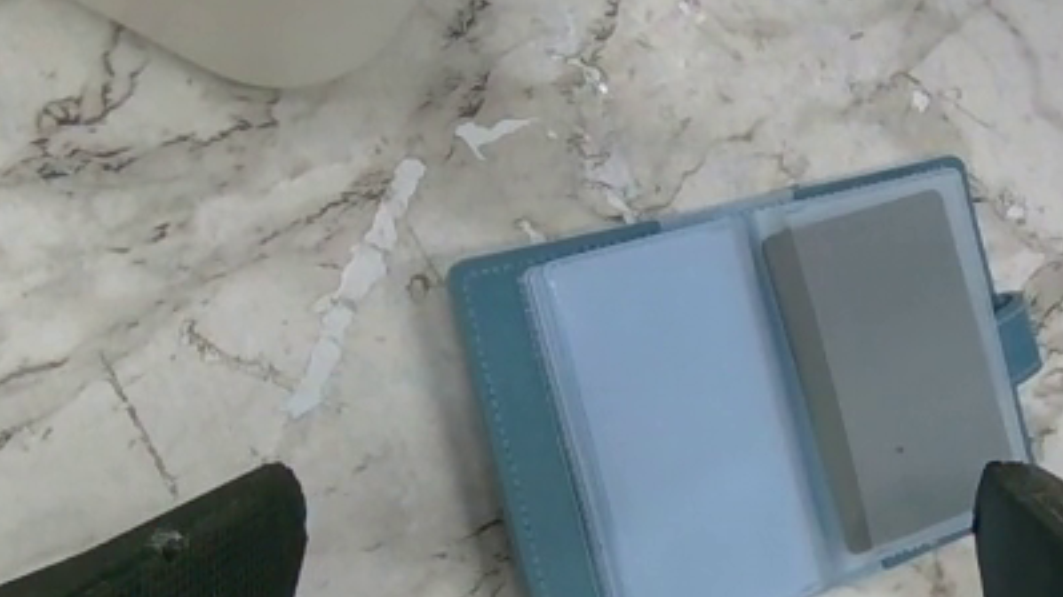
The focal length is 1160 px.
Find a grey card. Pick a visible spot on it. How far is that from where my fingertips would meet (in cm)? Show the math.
Where the fingertips would meet: at (639, 490), depth ≈ 14.9 cm
Grey card: at (869, 278), depth ≈ 29.8 cm
Forward = object depth - fingertip depth = 29.8 - 14.9 = 14.9 cm
Right of the fingertips ≈ 5.2 cm
Down from the fingertips ≈ -3.6 cm
Distance = sqrt(forward^2 + right^2 + down^2) = sqrt(14.9^2 + 5.2^2 + (-3.6)^2) = 16.2 cm
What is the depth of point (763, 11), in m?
0.31
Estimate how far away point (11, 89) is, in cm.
22.5
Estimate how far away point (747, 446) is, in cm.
28.1
